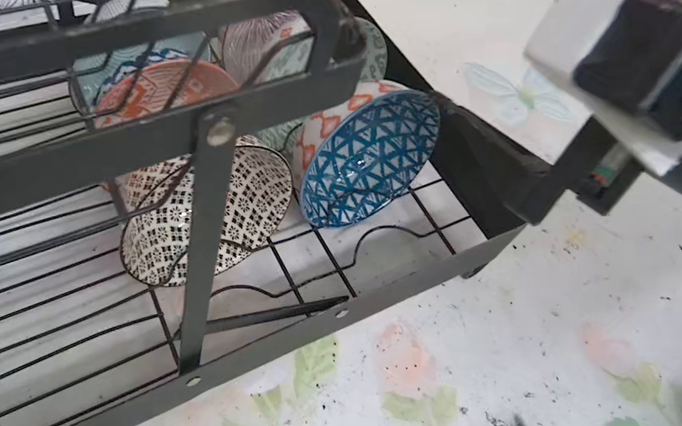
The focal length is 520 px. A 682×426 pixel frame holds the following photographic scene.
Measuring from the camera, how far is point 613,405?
1.360 feet

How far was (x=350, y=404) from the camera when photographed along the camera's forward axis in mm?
357

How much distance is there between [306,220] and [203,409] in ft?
0.503

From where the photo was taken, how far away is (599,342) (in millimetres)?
439

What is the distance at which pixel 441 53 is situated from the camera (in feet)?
1.884

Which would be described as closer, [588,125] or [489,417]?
[588,125]

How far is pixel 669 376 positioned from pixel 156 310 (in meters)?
0.374

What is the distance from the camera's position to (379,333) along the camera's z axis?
390 millimetres

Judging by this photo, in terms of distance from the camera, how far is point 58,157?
11.3cm

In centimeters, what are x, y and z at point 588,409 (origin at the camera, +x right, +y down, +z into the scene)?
(16.3, 12.3, 40.7)

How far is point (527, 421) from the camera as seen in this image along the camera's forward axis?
389 mm

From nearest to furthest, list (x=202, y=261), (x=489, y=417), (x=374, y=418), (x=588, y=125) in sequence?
(x=202, y=261), (x=588, y=125), (x=374, y=418), (x=489, y=417)

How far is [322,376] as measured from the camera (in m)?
0.361

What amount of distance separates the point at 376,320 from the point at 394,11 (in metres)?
0.351

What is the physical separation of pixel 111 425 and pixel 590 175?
0.894 feet

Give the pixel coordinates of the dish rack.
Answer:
(3, 98)

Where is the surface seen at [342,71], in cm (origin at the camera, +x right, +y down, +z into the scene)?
(-0.1, -3.9, 15.1)

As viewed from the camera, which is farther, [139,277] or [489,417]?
[489,417]
